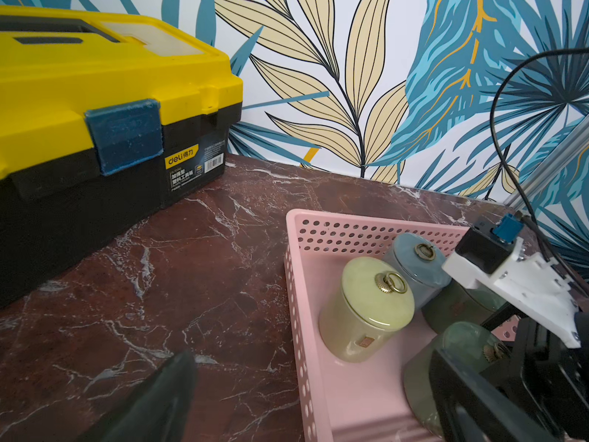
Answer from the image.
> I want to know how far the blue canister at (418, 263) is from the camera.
0.286 m
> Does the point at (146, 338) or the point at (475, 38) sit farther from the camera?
the point at (475, 38)
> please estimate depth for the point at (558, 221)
0.636 m
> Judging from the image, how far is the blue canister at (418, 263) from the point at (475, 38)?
0.459 m
